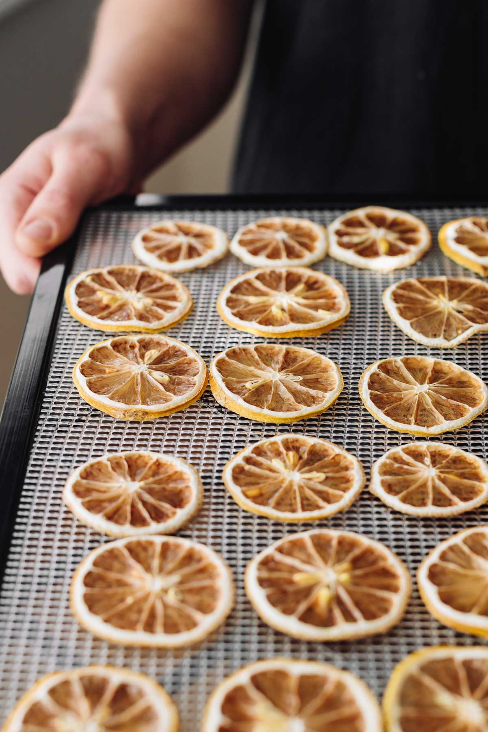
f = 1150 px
Between the spot at pixel (85, 497) and the spot at pixel (42, 301), the nearer to the camera turns out to be the spot at pixel (85, 497).
For the spot at pixel (68, 211) versus the spot at pixel (25, 599), closer to the camera is the spot at pixel (25, 599).
Measured from the camera, the dried lemon slice at (328, 585) is 35.8 cm away.
